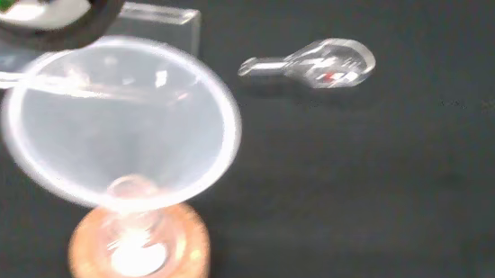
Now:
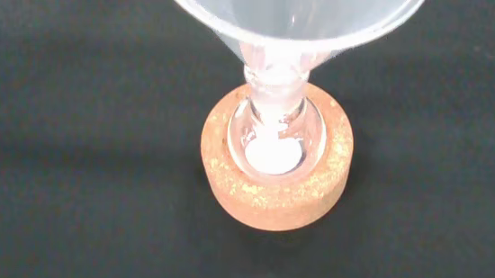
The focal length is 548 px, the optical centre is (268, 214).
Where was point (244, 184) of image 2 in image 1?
out of view
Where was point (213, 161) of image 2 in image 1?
[81, 267]
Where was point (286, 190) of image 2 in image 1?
out of view
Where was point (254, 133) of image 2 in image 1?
[119, 242]
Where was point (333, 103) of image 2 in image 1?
[190, 216]
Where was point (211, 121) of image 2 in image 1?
[79, 230]
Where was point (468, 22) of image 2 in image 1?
[305, 144]
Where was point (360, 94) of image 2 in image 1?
[218, 202]
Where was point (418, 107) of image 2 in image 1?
[265, 214]
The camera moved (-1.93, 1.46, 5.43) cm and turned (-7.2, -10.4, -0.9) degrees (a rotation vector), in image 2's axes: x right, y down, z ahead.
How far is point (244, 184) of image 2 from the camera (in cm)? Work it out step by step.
Match in image 1: out of view, so can't triangulate
Depth ~ 27.4 cm
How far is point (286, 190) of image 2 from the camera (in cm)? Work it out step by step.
Match in image 1: out of view, so can't triangulate
Depth ~ 27.2 cm
